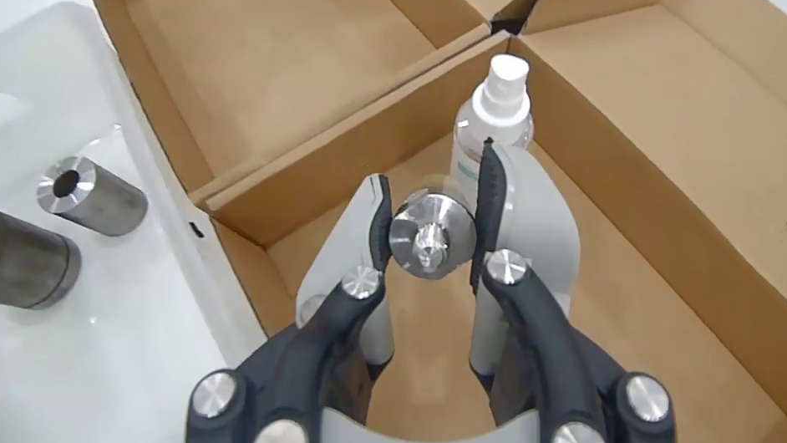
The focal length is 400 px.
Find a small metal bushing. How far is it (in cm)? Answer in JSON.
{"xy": [78, 191], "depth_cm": 23.4}
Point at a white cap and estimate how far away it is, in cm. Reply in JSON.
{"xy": [500, 99], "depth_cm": 16.6}
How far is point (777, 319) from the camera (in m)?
0.200
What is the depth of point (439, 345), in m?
0.244
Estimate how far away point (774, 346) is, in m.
0.210
